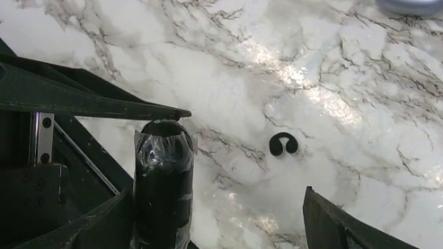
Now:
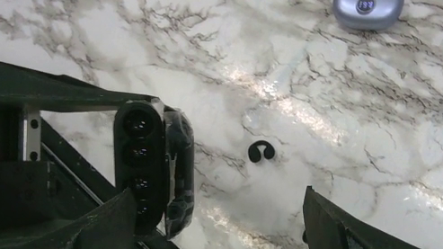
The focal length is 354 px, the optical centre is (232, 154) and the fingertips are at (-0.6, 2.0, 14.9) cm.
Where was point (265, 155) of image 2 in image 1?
[287, 148]
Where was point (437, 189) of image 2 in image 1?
out of view
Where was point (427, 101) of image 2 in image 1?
out of view
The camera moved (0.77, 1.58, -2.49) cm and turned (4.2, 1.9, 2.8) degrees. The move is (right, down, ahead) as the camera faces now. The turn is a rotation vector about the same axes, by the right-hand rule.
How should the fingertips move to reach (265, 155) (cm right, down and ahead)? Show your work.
Same point in image 1: (287, 148)
Lens distortion: small
Without the rotation = (287, 148) rotated by (-4.2, -1.9, -2.8) degrees = (275, 172)
Parallax in y = 172 - 155 = 17 px
Pixels from centre = 172 - 154 = 18 px
Depth = (focal length × move down - pixels from centre × move ahead) / parallax = (354 × 1.58 - 18 × (-2.49)) / 17 = (559.32 - (-44.82)) / 17 = 604.14 / 17 = 35.5 cm
Right of the camera = (x - centre x) × depth / focal length = (265 - 232) × 35.5 / 354 = 3.3 cm
Down from the camera = (y - centre y) × depth / focal length = (155 - 154) × 35.5 / 354 = 0.1 cm
From the fingertips = (right, down, depth) - fingertips = (3.3, 0.1, 35.5) - (-0.6, 2.0, 14.9) = (3.9, -1.9, 20.6) cm
Would the fingertips close on that exact spot? no
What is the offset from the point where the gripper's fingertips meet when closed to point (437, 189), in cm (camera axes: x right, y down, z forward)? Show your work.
Same point in image 1: out of view, so can't triangulate
Depth ≈ 30.9 cm
Right of the camera ≈ 18.1 cm
Down from the camera ≈ 3.0 cm
From the fingertips = (right, down, depth) - fingertips = (18.1, 3.0, 30.9) - (-0.6, 2.0, 14.9) = (18.7, 1.0, 16.0) cm
Would the fingertips close on that exact spot? no
